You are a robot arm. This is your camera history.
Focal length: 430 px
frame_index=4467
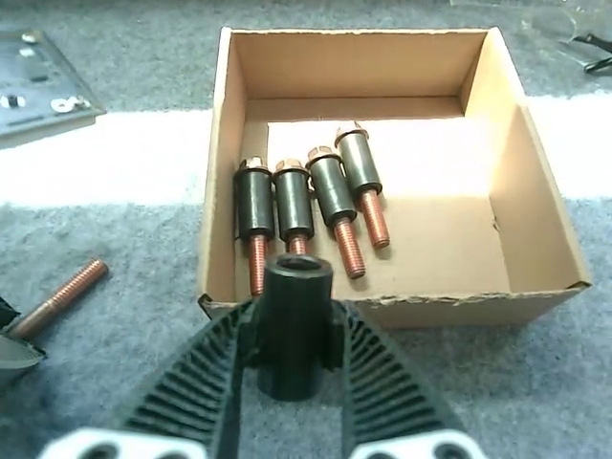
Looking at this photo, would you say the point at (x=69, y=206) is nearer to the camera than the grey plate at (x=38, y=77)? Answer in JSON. {"value": true}
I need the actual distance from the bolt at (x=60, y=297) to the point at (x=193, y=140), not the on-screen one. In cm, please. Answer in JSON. {"value_cm": 11}
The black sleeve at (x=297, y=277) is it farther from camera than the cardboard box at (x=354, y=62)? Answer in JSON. {"value": false}
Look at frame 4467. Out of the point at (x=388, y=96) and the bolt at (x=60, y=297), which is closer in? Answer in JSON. {"value": "bolt at (x=60, y=297)"}
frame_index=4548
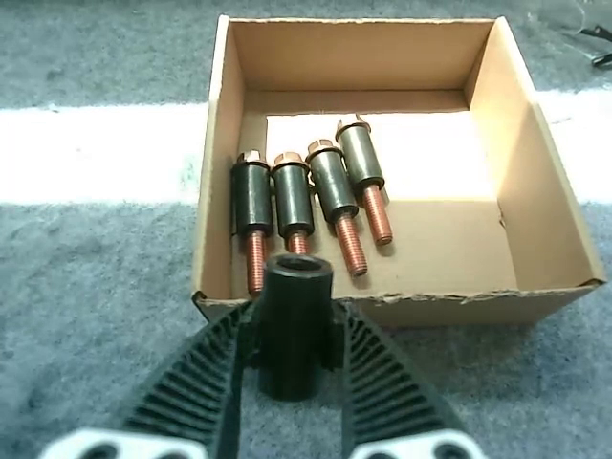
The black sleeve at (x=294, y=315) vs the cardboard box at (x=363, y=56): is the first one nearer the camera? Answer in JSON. {"value": true}
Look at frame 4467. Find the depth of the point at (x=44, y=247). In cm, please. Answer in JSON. {"value_cm": 22}
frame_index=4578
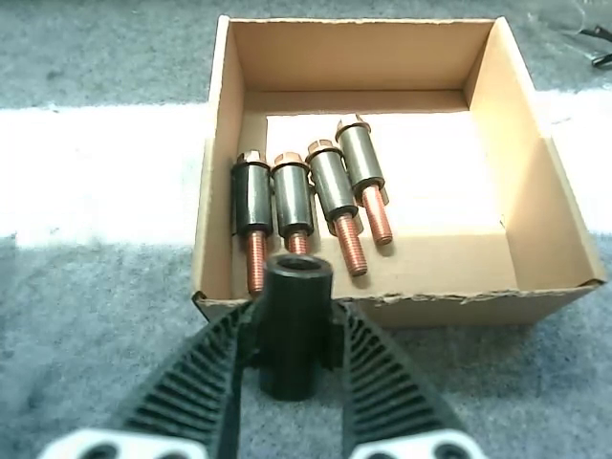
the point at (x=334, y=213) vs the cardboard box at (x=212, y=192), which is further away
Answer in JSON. {"value": "point at (x=334, y=213)"}
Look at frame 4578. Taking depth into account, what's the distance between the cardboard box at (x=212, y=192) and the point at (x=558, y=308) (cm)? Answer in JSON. {"value_cm": 15}
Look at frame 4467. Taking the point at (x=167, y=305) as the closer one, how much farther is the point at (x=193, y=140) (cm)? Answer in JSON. {"value_cm": 5}
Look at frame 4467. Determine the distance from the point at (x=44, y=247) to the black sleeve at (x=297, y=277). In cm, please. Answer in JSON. {"value_cm": 17}
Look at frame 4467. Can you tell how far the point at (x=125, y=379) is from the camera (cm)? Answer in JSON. {"value_cm": 19}
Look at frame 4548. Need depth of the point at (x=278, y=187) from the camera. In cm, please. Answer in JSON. {"value_cm": 22}
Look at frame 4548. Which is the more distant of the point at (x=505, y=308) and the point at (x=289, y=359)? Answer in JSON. {"value": "point at (x=505, y=308)"}
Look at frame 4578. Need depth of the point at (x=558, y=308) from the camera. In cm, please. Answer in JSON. {"value_cm": 18}
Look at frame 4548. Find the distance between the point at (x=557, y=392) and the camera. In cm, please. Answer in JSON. {"value_cm": 19}
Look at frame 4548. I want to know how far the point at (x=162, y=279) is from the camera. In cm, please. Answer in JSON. {"value_cm": 21}
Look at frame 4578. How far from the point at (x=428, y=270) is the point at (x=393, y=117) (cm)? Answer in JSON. {"value_cm": 10}
